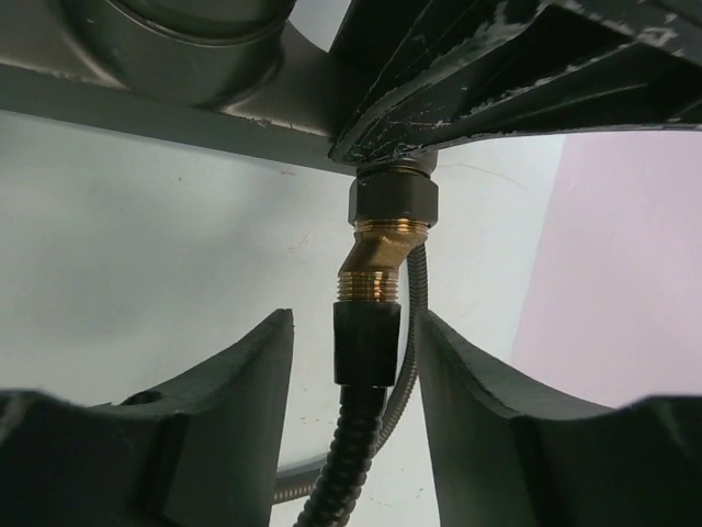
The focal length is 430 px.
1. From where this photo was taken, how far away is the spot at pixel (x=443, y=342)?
0.107 m
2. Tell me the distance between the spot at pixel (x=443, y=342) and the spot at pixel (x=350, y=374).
0.034 m
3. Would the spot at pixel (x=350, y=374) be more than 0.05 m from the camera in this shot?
Yep
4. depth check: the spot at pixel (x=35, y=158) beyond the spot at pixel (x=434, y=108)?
Yep
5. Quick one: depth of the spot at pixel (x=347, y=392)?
0.128 m
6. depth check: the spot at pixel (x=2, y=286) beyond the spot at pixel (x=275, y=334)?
Yep
